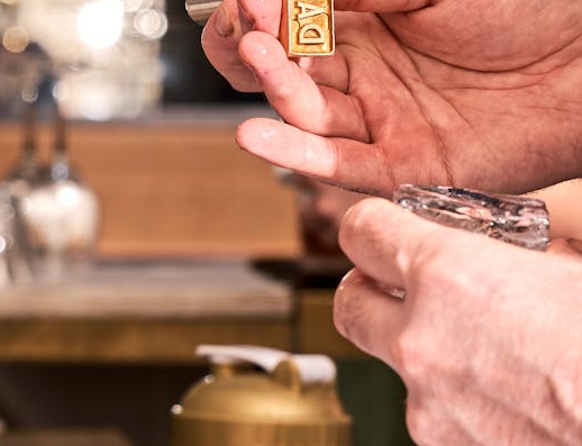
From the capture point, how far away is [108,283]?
117 inches

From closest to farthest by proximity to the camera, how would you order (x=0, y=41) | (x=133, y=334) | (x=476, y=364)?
1. (x=476, y=364)
2. (x=133, y=334)
3. (x=0, y=41)

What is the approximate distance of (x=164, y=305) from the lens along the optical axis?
2789 millimetres

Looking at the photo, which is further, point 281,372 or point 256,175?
point 256,175

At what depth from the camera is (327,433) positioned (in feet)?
4.61

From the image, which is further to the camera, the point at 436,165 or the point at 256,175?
the point at 256,175

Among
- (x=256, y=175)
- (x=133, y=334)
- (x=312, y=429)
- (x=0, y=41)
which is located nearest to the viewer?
(x=312, y=429)

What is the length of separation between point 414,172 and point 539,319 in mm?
408

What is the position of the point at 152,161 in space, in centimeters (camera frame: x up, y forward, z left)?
(18, 516, 40)

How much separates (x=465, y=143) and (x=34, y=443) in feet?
3.86

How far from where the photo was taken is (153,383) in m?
3.27

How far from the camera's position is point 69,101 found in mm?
6294

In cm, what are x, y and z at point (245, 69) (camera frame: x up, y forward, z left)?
(10, 113, 3)

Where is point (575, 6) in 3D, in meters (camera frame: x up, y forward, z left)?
(0.15, 1.25, -0.20)

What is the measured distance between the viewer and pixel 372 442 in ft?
7.94

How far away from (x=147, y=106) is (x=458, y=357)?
5742 mm

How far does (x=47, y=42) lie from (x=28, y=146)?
3376 mm

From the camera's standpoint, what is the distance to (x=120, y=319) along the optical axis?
9.13ft

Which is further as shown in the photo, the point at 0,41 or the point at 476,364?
the point at 0,41

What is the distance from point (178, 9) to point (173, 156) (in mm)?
1061

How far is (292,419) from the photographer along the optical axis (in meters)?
1.39

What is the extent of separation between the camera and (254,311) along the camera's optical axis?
9.05 feet

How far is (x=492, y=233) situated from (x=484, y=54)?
351mm
